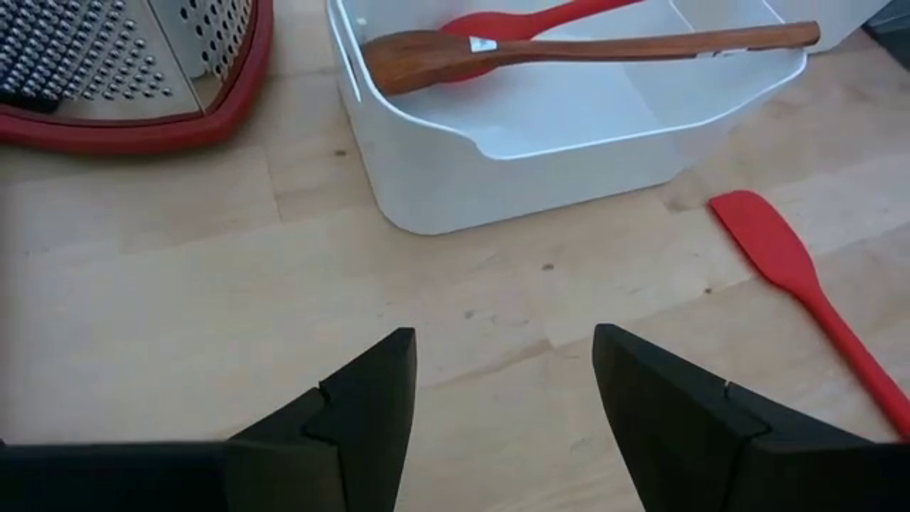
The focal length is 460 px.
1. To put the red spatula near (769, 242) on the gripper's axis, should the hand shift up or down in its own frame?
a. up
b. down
b
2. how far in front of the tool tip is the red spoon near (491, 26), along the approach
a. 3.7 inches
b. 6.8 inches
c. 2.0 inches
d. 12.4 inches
b
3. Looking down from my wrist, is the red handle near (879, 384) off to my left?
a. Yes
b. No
b
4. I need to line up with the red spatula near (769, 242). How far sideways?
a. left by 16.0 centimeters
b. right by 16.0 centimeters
b
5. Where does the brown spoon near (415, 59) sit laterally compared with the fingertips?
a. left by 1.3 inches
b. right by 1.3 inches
a
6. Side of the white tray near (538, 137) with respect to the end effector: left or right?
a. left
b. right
b
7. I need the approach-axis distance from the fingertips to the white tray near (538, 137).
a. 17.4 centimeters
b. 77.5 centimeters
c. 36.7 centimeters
a
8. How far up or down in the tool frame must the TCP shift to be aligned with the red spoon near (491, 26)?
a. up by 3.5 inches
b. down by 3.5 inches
a
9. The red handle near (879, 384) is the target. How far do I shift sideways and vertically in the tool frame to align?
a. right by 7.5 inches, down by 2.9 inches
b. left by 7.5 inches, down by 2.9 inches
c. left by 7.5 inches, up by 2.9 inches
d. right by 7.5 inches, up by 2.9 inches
a
